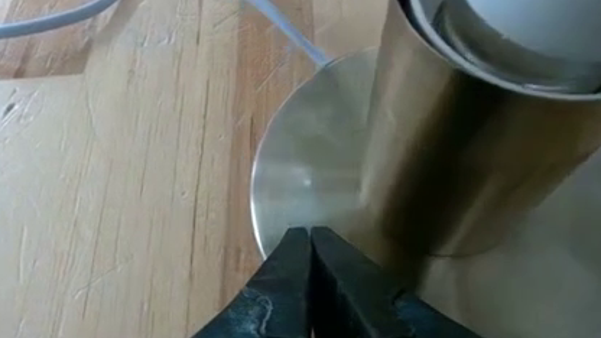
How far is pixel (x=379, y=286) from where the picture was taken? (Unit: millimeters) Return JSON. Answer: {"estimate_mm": 76}
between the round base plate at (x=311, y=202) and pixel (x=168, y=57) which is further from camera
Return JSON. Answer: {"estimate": "pixel (x=168, y=57)"}
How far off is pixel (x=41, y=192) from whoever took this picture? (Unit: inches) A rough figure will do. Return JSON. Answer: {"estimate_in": 6}
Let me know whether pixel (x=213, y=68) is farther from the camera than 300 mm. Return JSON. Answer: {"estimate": false}
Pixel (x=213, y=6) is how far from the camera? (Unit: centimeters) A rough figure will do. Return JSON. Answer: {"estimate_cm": 19}
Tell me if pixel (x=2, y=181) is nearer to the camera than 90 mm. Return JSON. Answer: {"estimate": false}
